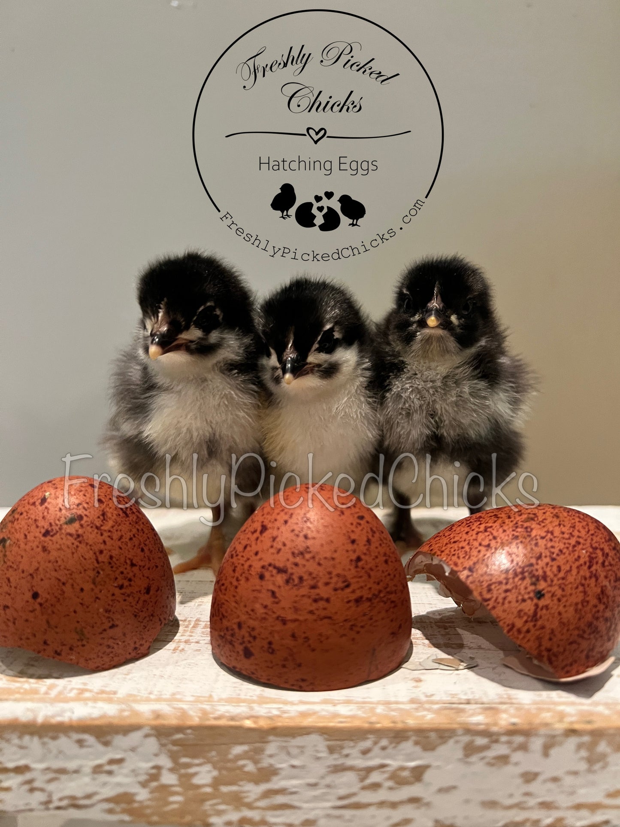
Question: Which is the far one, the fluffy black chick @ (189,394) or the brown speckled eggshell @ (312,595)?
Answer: The fluffy black chick.

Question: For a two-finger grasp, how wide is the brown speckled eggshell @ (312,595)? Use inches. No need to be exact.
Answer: 2 inches.

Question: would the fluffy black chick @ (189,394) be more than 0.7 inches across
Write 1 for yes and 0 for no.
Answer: 1

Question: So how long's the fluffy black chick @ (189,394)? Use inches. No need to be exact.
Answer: 3 inches.

